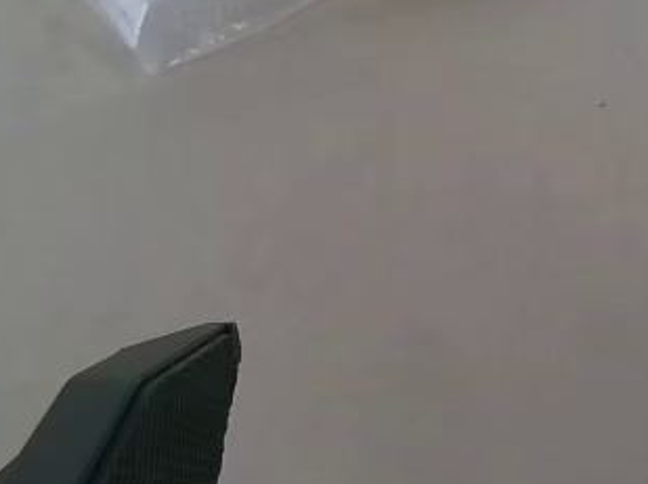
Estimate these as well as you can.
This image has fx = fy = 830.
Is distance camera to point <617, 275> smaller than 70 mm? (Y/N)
N
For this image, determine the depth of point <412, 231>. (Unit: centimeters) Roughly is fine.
18 cm
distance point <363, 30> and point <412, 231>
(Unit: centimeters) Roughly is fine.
8 cm
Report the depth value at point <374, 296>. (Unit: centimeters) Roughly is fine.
17 cm
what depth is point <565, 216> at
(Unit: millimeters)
179 mm
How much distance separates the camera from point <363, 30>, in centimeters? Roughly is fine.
23 cm
